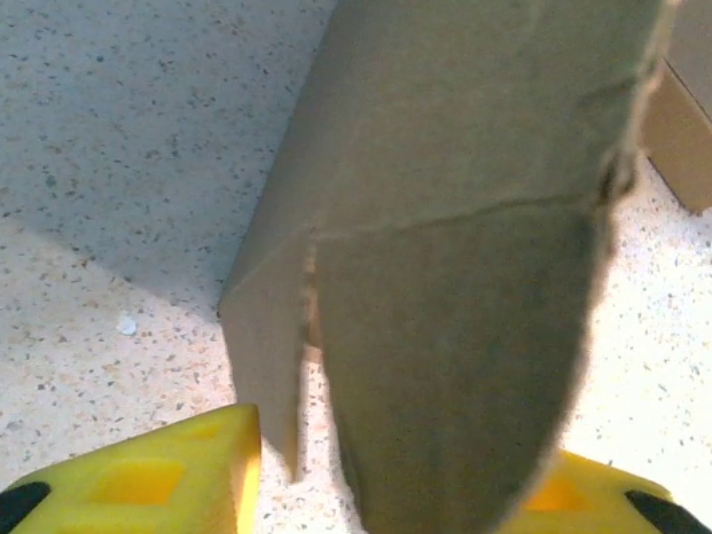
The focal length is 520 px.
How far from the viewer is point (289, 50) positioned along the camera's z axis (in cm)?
26.1

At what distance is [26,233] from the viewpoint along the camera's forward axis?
211 mm

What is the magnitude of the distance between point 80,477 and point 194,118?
0.20 m

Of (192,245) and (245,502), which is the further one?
(192,245)

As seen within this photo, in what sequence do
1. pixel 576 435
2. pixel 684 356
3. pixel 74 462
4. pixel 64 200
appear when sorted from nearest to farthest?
1. pixel 74 462
2. pixel 64 200
3. pixel 576 435
4. pixel 684 356

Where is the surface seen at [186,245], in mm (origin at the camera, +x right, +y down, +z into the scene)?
(-76, -10, 231)

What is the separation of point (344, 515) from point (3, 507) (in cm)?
19.7

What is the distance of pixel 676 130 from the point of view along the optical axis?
0.30 m

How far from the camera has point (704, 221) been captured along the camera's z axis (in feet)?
1.06

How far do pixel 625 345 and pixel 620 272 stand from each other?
1.60 inches

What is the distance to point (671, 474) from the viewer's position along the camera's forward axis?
287 millimetres

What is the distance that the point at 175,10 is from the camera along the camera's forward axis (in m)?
0.25

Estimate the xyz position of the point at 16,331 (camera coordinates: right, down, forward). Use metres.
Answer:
(-0.138, 0.026, 0.205)

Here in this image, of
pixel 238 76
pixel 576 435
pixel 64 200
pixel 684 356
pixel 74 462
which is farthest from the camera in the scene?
pixel 684 356

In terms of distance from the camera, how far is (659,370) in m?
0.30

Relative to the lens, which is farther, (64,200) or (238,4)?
(238,4)

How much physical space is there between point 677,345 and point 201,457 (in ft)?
1.01

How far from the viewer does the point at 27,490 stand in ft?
0.20

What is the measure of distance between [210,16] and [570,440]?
28.1 centimetres

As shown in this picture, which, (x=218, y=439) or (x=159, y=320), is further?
(x=159, y=320)

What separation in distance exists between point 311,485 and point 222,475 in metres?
0.18

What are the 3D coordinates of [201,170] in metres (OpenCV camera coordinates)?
(-0.072, -0.045, 0.238)

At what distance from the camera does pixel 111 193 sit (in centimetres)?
22.4
